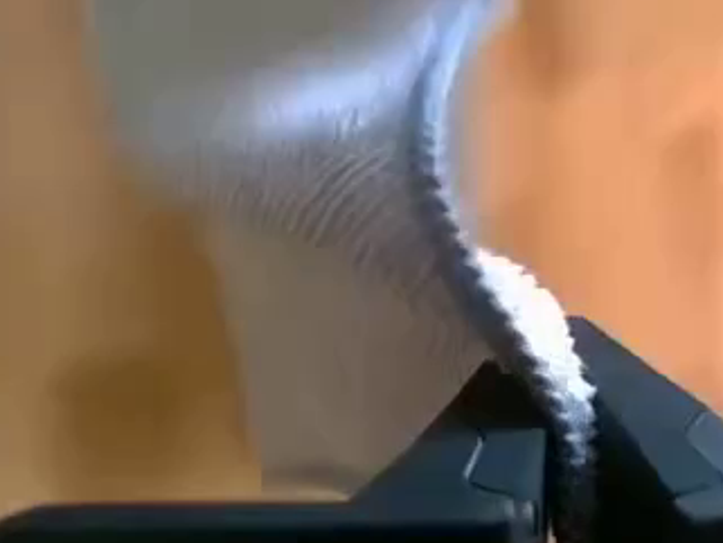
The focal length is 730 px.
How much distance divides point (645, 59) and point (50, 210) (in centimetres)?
24.9

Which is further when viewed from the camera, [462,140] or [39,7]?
[462,140]

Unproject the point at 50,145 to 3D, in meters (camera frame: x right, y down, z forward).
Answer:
(-0.097, -0.041, 0.252)

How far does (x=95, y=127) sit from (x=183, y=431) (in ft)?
0.34

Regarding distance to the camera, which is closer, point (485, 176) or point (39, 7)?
point (39, 7)

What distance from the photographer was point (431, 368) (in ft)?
0.43

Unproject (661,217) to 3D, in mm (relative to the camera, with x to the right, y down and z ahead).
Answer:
(136, -24, 316)

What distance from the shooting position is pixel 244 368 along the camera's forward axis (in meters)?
0.27

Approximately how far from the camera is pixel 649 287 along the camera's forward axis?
312mm

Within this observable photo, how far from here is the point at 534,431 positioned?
0.07m

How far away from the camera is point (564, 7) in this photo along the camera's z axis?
30.6 centimetres

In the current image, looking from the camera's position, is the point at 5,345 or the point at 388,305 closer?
the point at 388,305

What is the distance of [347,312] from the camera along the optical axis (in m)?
0.14

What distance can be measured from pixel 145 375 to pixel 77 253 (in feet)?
0.15

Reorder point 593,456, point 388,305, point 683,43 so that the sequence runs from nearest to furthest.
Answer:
point 593,456, point 388,305, point 683,43

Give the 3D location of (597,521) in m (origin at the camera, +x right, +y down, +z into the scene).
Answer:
(0.026, 0.028, 0.079)

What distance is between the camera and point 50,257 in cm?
25.1

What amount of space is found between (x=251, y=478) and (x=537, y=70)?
19.5 cm

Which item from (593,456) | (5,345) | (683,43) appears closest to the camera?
(593,456)

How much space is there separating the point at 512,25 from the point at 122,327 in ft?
0.62

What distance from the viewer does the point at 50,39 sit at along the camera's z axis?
25.3cm

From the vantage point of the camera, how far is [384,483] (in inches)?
2.46

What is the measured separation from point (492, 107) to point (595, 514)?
0.777 ft
